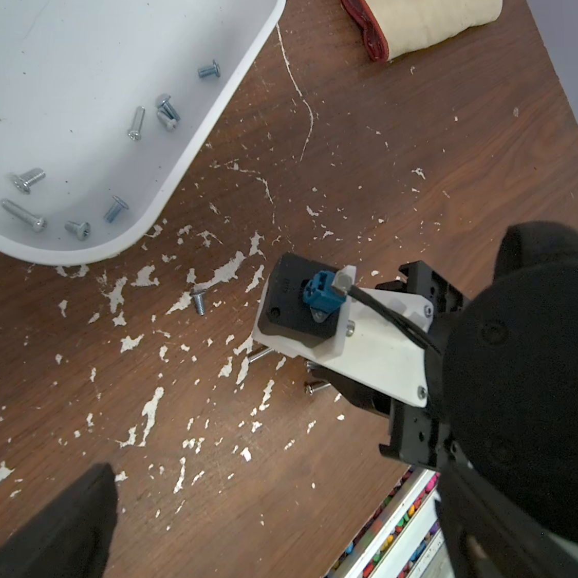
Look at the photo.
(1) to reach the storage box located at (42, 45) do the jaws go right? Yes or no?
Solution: No.
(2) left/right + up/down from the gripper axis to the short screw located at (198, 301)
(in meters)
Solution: Move 0.052 m to the left and 0.029 m down.
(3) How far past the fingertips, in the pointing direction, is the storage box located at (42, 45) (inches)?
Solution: 7.6 in ahead.
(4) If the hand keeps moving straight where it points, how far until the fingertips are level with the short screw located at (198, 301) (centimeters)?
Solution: Close to 14.6 cm.
